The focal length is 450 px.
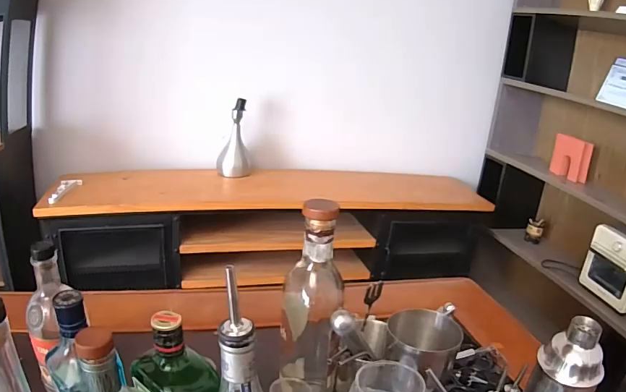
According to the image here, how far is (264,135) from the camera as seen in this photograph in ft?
5.961

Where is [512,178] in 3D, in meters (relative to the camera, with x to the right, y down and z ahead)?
(0.981, -0.105, 2.045)

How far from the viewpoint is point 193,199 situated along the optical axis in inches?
61.21

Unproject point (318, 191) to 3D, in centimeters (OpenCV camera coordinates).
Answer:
(2.1, -1.6, 170.9)

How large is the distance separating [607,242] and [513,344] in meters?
1.037

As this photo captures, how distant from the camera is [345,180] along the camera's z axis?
6.005ft

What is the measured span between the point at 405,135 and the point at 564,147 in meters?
0.772

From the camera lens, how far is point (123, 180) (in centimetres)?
153.9

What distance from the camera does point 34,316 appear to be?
47.8 centimetres

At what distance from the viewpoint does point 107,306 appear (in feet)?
2.382

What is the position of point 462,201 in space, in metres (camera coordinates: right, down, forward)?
(0.639, 0.014, 1.839)

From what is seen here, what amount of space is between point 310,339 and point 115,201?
3.695 feet

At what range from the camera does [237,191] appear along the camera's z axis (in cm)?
168.7

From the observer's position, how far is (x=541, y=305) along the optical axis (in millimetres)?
1830

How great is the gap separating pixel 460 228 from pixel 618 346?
858 millimetres

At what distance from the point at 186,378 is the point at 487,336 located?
61.5cm

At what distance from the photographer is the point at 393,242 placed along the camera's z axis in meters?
1.777
